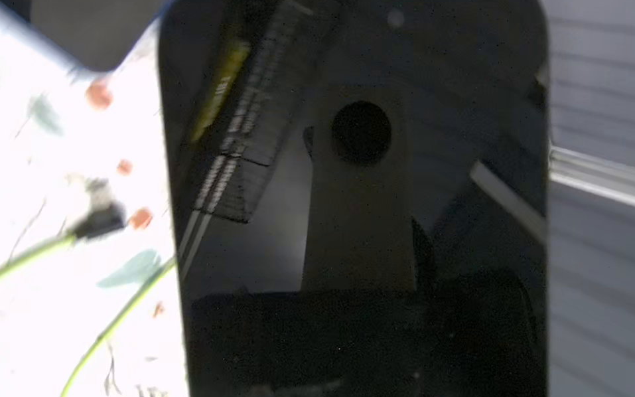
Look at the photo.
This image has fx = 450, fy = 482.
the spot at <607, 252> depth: 65.1 centimetres
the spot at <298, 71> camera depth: 7.2 centimetres
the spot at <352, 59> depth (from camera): 7.1 centimetres
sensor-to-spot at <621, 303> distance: 61.8 centimetres
